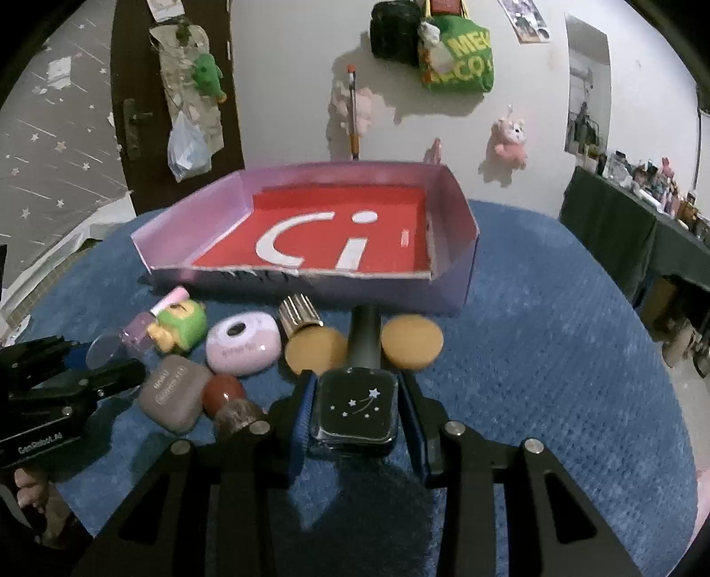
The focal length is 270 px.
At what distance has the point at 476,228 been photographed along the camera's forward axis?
0.504 feet

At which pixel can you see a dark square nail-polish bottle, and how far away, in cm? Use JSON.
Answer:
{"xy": [357, 411], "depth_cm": 9.6}

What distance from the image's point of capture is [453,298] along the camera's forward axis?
0.181 meters

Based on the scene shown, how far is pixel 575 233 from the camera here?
1.006m

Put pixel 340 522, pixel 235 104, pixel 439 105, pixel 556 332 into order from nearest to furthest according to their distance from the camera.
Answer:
pixel 340 522
pixel 556 332
pixel 439 105
pixel 235 104

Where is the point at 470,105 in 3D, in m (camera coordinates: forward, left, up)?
(0.924, -0.534, 0.945)

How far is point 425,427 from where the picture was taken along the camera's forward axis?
3.03 inches

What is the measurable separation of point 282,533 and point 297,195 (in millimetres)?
383

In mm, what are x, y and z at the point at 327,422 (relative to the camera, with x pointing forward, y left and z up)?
(92, 10, -42)

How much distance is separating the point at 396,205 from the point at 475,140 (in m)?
1.094

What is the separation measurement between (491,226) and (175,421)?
0.386 metres

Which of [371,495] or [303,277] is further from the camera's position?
[303,277]

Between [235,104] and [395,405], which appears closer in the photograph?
[395,405]

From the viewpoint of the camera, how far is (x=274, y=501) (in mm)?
102

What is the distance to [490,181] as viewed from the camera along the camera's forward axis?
1149 millimetres

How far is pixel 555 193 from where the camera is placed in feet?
3.500

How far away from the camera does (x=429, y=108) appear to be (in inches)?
38.89

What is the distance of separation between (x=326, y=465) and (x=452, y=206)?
247mm
